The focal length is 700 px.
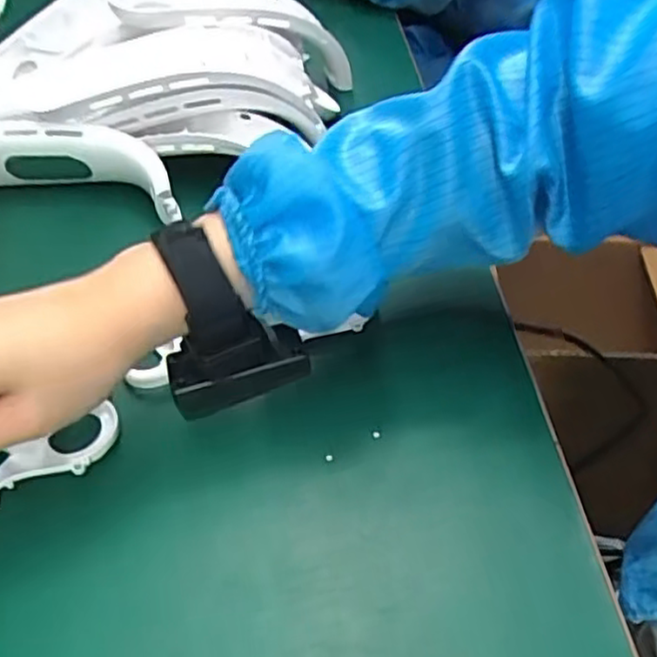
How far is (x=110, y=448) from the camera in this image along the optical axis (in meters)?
0.387

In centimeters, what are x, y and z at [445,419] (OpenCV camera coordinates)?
(6.7, 5.2, 39.1)

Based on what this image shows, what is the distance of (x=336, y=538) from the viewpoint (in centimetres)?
35.2

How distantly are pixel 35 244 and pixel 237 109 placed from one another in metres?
0.173

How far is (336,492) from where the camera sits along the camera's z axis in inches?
14.47

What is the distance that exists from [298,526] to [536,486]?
0.126 m

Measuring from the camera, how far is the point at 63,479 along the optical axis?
0.377 metres

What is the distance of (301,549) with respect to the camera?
1.144 feet

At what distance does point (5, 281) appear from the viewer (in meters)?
0.516

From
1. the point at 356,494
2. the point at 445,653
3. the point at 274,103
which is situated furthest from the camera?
the point at 274,103

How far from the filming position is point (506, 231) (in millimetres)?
341

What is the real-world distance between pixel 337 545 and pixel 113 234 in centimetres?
29.4

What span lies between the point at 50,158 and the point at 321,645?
37.9 cm

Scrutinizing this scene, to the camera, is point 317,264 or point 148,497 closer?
point 317,264

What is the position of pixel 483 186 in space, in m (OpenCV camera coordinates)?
(0.075, -0.068, 0.331)

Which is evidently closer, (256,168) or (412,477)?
(256,168)

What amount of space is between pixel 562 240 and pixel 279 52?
0.320 metres

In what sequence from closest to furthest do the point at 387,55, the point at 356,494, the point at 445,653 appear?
the point at 445,653, the point at 356,494, the point at 387,55

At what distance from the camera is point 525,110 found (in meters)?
0.316

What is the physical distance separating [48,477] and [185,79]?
273 millimetres

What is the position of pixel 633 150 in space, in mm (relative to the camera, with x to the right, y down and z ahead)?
(126, -74, 281)

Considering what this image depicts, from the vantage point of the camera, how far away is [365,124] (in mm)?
340

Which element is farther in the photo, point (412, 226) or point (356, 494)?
point (356, 494)
